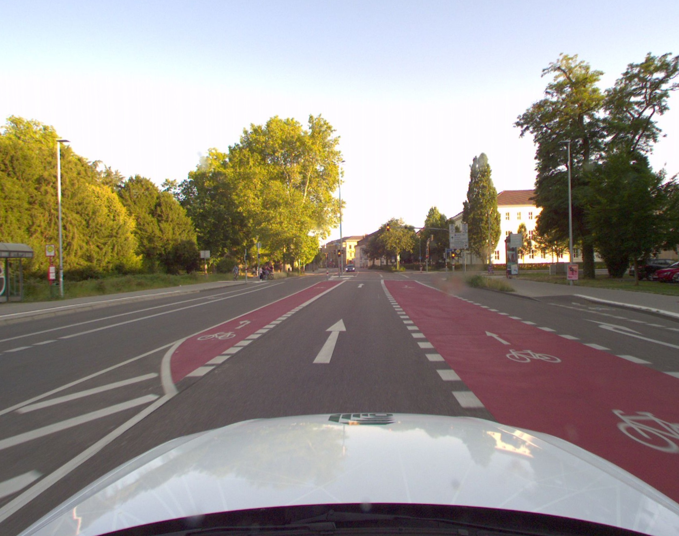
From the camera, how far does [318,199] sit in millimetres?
75035

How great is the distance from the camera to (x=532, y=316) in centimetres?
1103

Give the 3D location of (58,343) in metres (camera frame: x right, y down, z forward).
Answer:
(-6.02, 1.60, 8.75)

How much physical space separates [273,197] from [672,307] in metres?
61.0

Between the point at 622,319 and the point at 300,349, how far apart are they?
30.1 feet

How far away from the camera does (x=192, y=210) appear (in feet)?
243

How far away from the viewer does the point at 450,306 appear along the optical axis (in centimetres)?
1366

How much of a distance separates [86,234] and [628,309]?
5337cm

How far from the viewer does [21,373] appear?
627cm

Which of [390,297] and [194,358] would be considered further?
[390,297]

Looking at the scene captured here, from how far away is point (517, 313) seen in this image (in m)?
11.8

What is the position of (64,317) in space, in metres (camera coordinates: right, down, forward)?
(-9.48, 1.69, 14.03)

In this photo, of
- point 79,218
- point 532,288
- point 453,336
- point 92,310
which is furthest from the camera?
point 79,218

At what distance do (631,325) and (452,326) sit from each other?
4.53 m

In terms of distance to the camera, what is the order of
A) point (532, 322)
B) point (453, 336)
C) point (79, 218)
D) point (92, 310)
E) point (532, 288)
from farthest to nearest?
point (79, 218) > point (532, 288) > point (92, 310) > point (532, 322) > point (453, 336)

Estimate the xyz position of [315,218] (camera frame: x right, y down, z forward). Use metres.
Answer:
(-4.29, -8.85, 72.15)

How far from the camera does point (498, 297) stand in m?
17.9

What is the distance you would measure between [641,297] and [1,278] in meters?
29.3

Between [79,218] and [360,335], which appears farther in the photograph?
[79,218]

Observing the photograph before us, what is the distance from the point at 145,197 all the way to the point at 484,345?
6414 cm

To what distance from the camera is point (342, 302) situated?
15.2 meters

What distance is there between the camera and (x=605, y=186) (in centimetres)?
2351
